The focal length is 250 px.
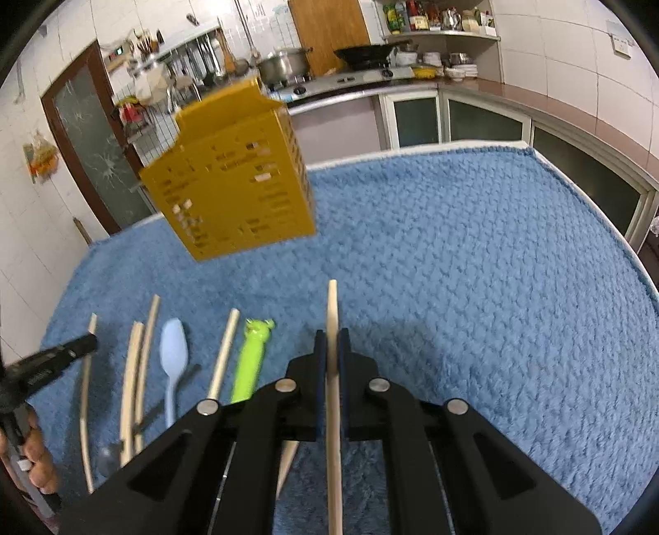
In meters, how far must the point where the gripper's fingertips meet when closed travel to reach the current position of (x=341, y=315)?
0.056

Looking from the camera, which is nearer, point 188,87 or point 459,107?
point 459,107

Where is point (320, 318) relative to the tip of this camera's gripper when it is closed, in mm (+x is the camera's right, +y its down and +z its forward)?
(-8, -1, 58)

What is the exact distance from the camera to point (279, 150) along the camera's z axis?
0.633 ft

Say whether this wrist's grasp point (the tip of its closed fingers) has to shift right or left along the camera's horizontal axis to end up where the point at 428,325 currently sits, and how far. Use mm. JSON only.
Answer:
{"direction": "right", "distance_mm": 67}

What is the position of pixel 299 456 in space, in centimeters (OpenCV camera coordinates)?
(-1.8, 11.1, 12.1)

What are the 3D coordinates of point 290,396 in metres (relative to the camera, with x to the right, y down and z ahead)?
(-0.012, 0.037, 0.068)

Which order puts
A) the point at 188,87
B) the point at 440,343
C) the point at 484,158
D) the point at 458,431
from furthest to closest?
the point at 188,87, the point at 484,158, the point at 440,343, the point at 458,431

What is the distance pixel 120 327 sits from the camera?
0.231 m

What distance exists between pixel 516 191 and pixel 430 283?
0.640 feet

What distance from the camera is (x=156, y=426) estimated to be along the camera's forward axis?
0.142 metres

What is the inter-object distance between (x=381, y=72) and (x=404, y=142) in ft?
1.227

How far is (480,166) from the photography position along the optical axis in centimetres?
28.4

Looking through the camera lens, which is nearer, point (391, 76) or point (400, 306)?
point (400, 306)

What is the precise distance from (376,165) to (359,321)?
218mm

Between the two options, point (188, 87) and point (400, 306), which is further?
point (188, 87)

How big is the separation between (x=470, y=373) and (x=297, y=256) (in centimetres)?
17.9

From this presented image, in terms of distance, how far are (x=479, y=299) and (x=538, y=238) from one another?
11.0 cm

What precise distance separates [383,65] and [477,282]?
129.5 cm

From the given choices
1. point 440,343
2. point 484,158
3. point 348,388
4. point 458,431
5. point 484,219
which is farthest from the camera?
point 484,158

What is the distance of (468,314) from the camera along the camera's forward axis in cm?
16.0

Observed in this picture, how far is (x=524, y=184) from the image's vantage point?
0.245 m

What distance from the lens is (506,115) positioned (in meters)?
0.630

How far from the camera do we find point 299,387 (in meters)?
0.074

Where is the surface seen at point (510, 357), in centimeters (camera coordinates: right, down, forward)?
(11.9, 5.7, 12.9)

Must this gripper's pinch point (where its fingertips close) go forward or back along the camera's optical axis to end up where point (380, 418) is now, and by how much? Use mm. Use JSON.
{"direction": "back", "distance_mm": 67}

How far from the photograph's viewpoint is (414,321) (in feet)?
0.550
